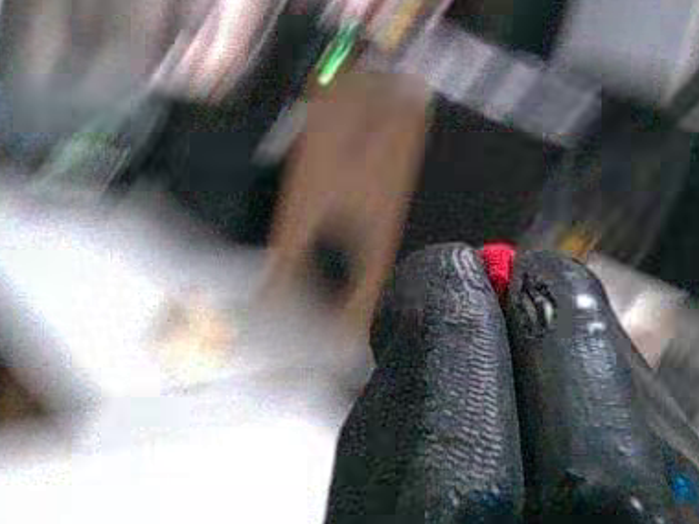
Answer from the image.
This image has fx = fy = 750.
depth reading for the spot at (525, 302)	7.8 centimeters
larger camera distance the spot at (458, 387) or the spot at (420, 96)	the spot at (420, 96)
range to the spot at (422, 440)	6.1 centimeters
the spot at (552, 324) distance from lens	7.3 centimeters
